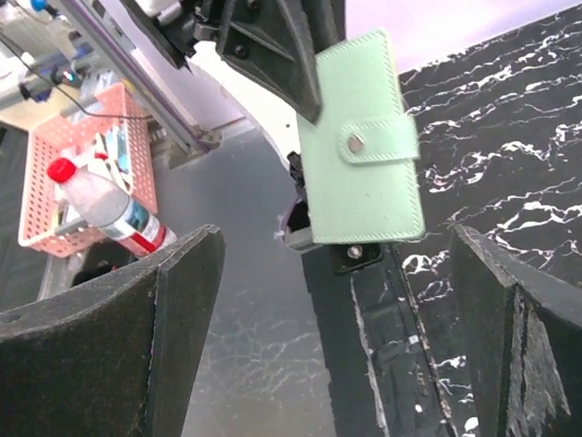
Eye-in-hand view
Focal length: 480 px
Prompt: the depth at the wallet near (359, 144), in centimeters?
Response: 24.1

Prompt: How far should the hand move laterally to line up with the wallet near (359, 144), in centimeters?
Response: 0.9 right

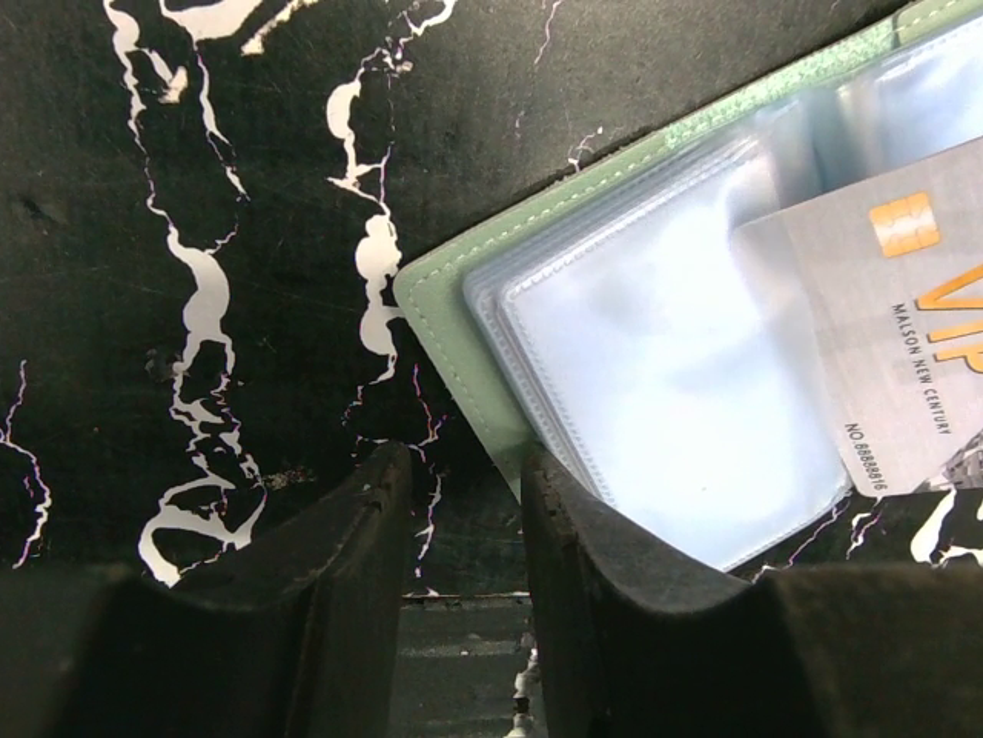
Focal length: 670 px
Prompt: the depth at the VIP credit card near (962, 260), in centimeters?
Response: 11.5

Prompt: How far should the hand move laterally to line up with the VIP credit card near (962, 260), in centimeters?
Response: 8.8 right

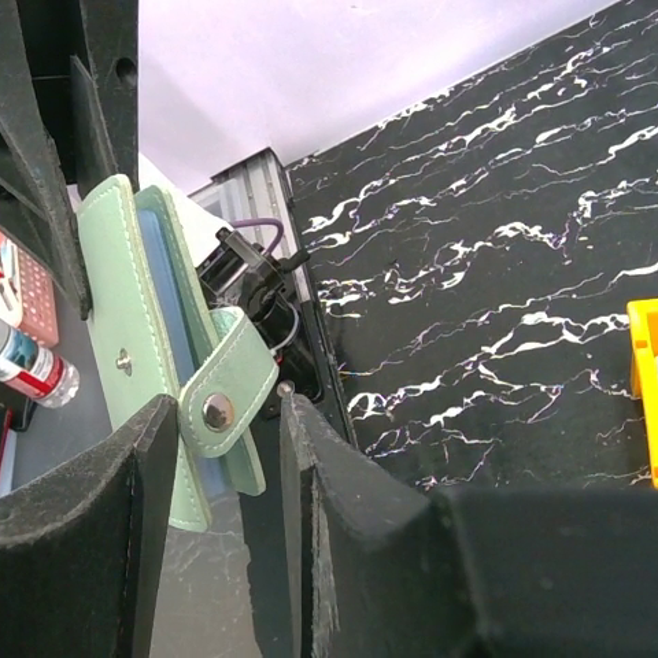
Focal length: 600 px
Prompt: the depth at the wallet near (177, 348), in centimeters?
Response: 17.3

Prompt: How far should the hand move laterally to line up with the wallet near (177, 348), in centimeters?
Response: 1.5 left

